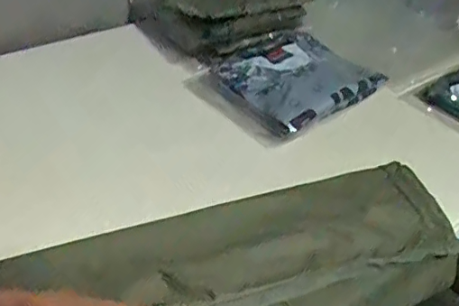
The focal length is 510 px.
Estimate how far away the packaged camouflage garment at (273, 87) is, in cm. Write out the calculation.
Opposite edges: (184, 84), (387, 78)
True size: about 28.9 cm
Apparent size = sqrt((387 - 184)^2 + (84 - 78)^2) = 203 px
Depth = focal length * true size / apparent size = 510 * 28.9 / 203 = 72.6 cm
